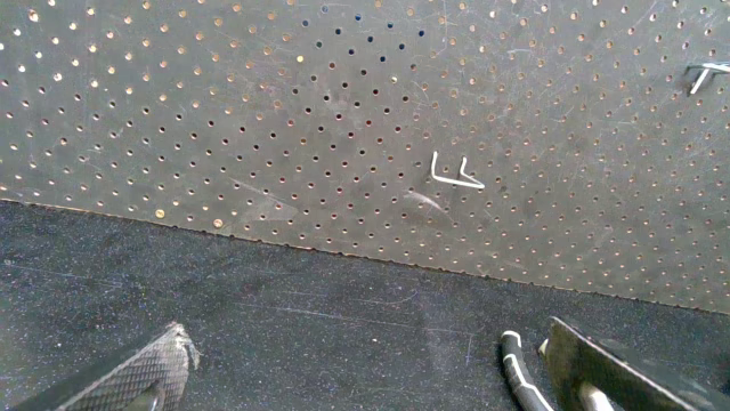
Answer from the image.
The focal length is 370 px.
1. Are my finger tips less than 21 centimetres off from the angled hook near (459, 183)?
Nope.
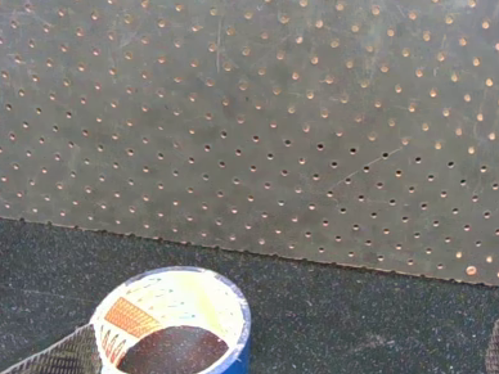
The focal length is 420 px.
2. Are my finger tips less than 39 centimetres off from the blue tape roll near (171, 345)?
Yep.
